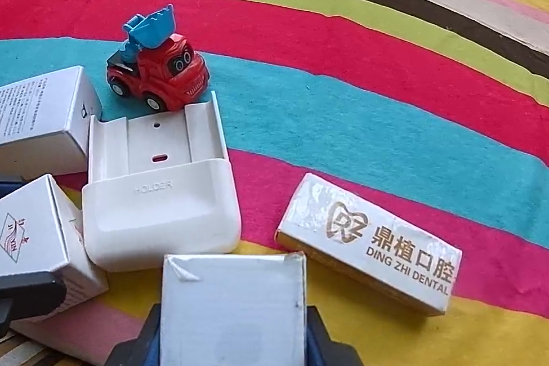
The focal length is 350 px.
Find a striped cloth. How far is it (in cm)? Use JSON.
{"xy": [397, 36], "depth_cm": 20.6}
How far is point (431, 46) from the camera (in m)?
0.203
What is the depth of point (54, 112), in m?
0.136
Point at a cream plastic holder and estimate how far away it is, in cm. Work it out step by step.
Position in the image: (160, 193)
Endpoints: (82, 200), (231, 170)
Span in pixels = sqrt((231 - 82)^2 + (200 - 170)^2) = 152 px
Actual span: about 6.1 cm
Depth = focal length * actual span / span in pixels = 350 * 6.1 / 152 = 14.0 cm
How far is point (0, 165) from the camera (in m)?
0.144
